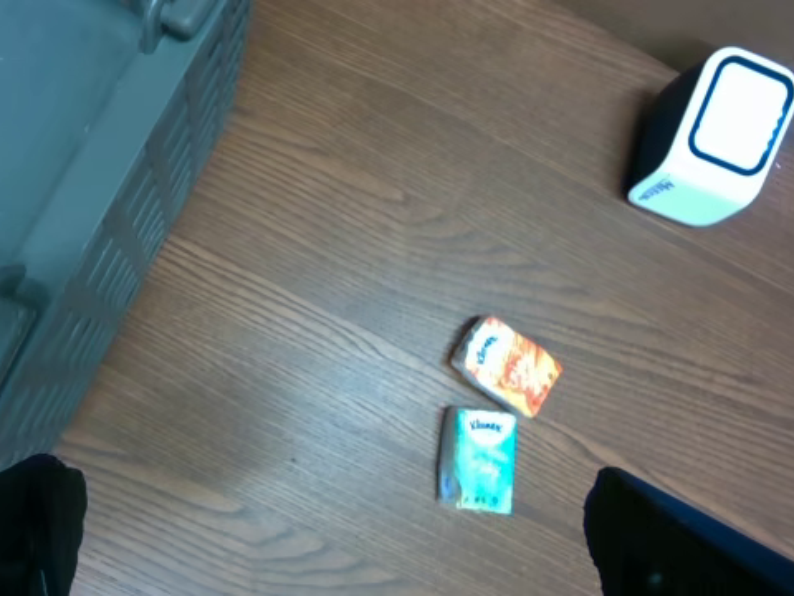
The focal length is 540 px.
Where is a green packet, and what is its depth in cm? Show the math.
Location: (478, 444)
Edge pixels: (473, 508), (481, 411)
Span in pixels = sqrt((481 - 473)^2 + (508 - 411)^2) = 97 px
Real span ≈ 7.2 cm
Distance from the camera = focal length * real span / span in pixels = 540 * 7.2 / 97 = 40.1 cm
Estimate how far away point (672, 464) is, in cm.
46.3
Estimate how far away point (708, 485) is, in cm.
46.5
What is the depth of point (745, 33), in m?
0.469
